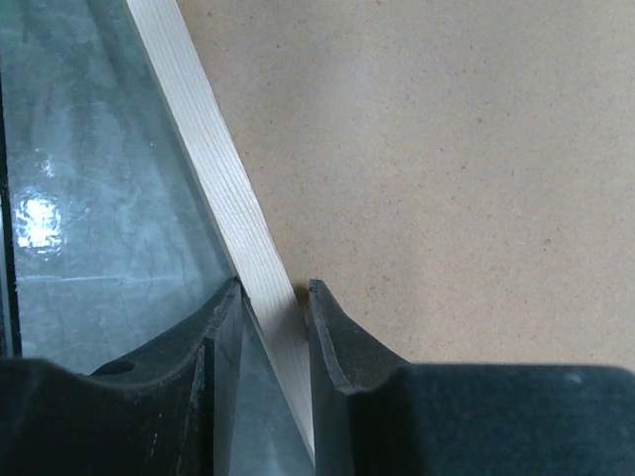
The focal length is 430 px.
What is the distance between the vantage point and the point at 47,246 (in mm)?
137

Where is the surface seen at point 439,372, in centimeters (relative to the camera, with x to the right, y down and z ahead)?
(1.0, 1.1, 3.5)

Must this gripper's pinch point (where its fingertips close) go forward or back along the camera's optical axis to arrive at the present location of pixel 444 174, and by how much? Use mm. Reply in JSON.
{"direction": "forward", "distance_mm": 25}

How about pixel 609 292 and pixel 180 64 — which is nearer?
pixel 180 64

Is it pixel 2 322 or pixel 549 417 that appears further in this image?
pixel 2 322

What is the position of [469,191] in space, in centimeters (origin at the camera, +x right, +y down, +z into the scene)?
(6.1, -1.9, 17.6)

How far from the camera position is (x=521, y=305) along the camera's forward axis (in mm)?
181

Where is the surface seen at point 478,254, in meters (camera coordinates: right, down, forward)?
(0.064, 0.007, 0.176)

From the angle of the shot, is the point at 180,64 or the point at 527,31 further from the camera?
the point at 527,31

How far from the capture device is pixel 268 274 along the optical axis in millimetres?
143

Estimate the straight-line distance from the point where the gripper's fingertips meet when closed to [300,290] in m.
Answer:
0.010

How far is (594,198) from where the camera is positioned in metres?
0.195

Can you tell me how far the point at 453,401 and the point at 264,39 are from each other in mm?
154

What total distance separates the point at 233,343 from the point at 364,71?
0.405 ft

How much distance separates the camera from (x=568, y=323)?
189mm

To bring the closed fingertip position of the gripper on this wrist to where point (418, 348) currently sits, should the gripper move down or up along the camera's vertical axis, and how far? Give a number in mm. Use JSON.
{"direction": "down", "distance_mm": 24}

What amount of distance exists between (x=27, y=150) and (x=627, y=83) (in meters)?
0.252

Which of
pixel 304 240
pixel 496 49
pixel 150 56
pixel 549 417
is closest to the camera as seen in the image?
pixel 549 417

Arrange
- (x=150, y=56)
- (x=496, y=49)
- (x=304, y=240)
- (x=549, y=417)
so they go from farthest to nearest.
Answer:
1. (x=496, y=49)
2. (x=304, y=240)
3. (x=150, y=56)
4. (x=549, y=417)

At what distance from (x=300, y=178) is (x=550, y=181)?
110mm

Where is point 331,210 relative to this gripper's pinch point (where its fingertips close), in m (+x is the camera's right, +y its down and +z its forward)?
(0.020, -0.028, 0.013)

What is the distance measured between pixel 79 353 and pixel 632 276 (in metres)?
0.230

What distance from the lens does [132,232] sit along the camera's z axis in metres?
0.145

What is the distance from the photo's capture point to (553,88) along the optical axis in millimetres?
193

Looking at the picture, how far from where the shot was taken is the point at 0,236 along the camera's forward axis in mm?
132

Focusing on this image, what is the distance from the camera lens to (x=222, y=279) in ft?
0.507
